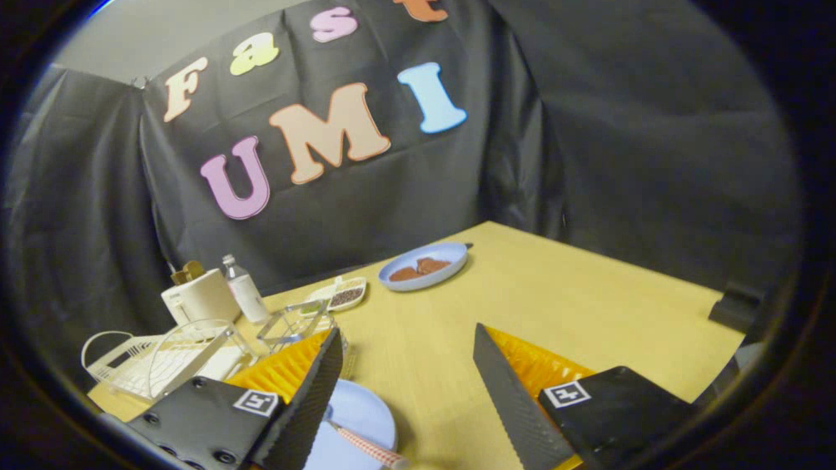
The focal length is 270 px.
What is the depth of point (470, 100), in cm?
84.8
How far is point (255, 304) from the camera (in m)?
0.530
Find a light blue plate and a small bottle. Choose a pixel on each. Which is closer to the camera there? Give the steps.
Light blue plate: at (448, 250), depth ≈ 60.2 cm
Small bottle: at (241, 284), depth ≈ 52.1 cm
Depths: 52.1 < 60.2
Closer to the camera: small bottle
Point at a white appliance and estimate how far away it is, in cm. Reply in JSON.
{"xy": [200, 300], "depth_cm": 48.4}
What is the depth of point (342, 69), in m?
0.856
